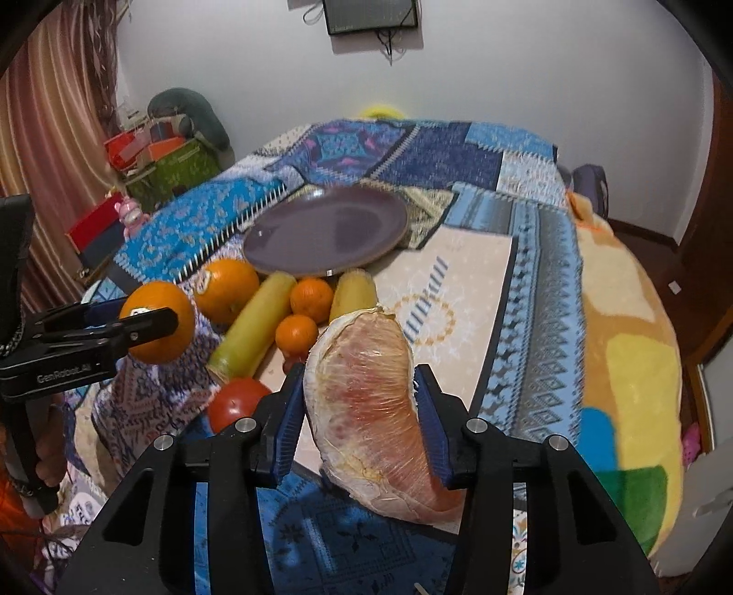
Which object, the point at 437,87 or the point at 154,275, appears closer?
the point at 154,275

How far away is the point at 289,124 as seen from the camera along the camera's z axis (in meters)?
1.250

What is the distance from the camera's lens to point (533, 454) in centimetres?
6.3

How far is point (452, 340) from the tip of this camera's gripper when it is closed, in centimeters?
10.8

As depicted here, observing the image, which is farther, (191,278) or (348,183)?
(348,183)

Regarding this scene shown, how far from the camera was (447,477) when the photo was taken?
6.4cm

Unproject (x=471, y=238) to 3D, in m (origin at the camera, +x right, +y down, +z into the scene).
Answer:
(0.127, -0.073, 0.294)

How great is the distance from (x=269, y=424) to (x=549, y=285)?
270mm

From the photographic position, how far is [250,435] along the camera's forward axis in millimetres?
71

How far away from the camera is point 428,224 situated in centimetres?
33.2

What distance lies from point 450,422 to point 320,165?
497 mm

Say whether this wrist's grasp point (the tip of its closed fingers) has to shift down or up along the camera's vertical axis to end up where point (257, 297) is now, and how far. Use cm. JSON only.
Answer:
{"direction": "up", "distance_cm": 4.2}

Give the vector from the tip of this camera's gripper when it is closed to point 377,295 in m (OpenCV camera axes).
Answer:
(0.016, -0.044, 0.119)

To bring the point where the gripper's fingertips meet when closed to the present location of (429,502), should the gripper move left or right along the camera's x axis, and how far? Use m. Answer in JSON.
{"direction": "right", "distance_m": 0.027}

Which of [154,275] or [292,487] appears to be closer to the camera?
[292,487]

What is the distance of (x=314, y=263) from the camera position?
285mm

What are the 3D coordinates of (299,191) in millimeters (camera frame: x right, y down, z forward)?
(-96, -182, 430)

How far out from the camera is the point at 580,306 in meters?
0.208

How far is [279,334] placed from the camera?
8.16 inches

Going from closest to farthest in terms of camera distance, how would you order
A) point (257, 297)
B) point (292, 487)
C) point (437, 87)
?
point (292, 487) → point (257, 297) → point (437, 87)

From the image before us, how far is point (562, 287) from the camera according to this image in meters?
0.227

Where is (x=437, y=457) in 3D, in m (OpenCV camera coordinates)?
(0.024, 0.047, 0.075)

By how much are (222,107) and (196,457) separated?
1757mm

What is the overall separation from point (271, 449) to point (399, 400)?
49 mm

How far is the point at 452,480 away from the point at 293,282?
21.0 centimetres

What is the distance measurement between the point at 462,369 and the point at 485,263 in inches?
4.88

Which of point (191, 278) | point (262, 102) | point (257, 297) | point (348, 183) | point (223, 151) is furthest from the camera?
point (223, 151)
